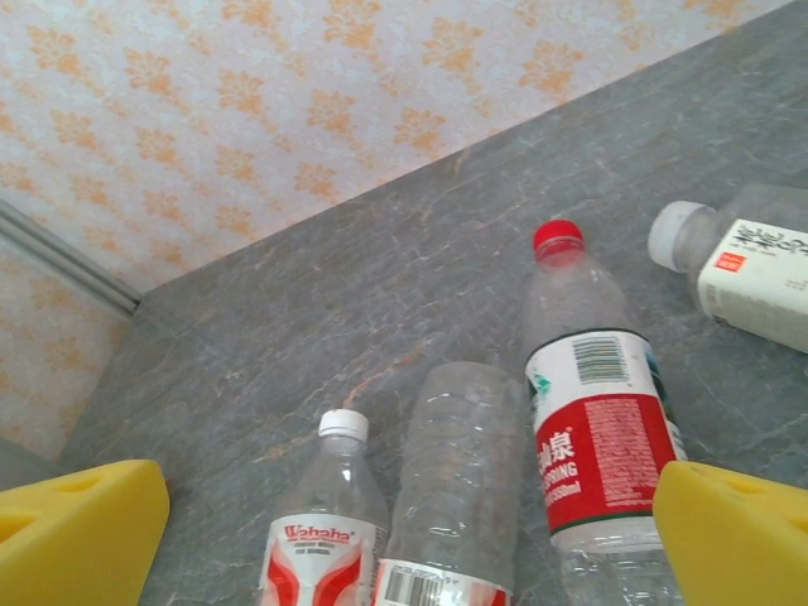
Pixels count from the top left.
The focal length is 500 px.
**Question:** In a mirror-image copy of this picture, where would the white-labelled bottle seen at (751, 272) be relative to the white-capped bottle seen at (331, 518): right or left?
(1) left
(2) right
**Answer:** 1

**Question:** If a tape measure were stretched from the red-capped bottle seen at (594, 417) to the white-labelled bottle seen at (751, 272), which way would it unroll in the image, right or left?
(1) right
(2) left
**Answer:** 1

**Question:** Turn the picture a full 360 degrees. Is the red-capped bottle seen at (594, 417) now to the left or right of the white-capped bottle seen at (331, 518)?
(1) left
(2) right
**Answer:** 2

